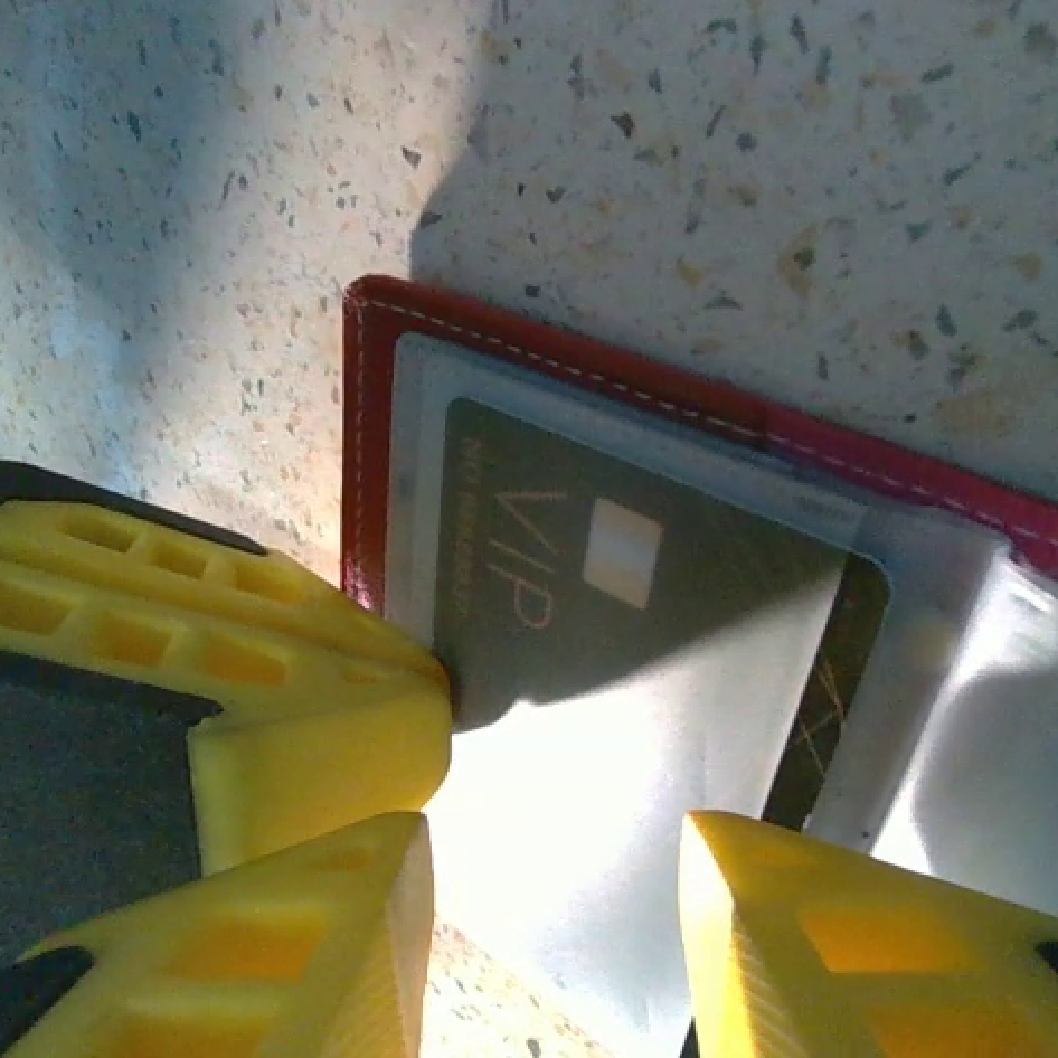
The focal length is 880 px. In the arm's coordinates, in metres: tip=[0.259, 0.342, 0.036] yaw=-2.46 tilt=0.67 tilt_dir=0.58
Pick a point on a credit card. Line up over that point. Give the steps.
Credit card: pixel (584, 634)
Spot straight below the gripper: (638, 776)
Error right in the picture ≈ -0.008 m
Error up in the picture ≈ 0.018 m
Picture right, in the arm's axes = (cos(yaw), sin(yaw)) = (cos(-2.46), sin(-2.46)) = (-0.777, -0.630)
Picture up, in the arm's axes = (-sin(yaw), cos(yaw)) = (0.630, -0.777)
Move = error right × picture right + error up × picture up = -0.008 × (-0.777, -0.630) + 0.018 × (0.630, -0.777) = (0.018, -0.009) m
Target = tip + move = (0.259, 0.342) + (0.018, -0.009) = (0.277, 0.333) m
Length of the move = √(0.018² + (-0.009)²) = 0.02012 m
Lined up before moving (within 0.02 m)? 0.02012 ≥ 0.02, so no
